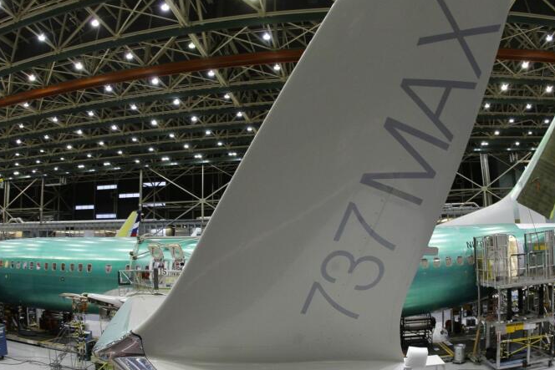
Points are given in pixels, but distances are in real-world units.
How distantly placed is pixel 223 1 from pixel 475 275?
14.3 m

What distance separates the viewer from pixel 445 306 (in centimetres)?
1263

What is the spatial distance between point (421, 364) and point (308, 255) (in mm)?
1936

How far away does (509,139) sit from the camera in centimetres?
2979

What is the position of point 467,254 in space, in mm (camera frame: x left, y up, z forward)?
(-6804, -2500, 12466)

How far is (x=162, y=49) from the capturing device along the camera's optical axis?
16784 mm

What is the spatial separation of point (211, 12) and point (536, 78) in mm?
17923

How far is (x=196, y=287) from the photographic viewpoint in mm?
2310

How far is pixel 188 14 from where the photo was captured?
44.9 feet

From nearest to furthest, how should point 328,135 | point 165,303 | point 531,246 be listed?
point 328,135, point 165,303, point 531,246

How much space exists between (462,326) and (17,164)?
1702 inches

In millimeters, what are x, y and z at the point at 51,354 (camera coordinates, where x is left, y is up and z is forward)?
(8772, -6594, 13229)

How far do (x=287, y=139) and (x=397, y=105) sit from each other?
0.64 m

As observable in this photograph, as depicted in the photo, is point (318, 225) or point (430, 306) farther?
point (430, 306)

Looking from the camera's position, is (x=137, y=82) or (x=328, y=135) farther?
(x=137, y=82)

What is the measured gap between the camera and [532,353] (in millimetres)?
12205

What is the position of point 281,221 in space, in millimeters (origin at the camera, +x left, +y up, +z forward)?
(-23, -233, 2186)

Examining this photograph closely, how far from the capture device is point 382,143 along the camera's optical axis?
2.04 meters

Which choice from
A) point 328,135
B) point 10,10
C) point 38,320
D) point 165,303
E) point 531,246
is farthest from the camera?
point 38,320

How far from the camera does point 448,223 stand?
15.6 meters

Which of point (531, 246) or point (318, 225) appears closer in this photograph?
point (318, 225)

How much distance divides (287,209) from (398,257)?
82cm

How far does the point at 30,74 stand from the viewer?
736 inches
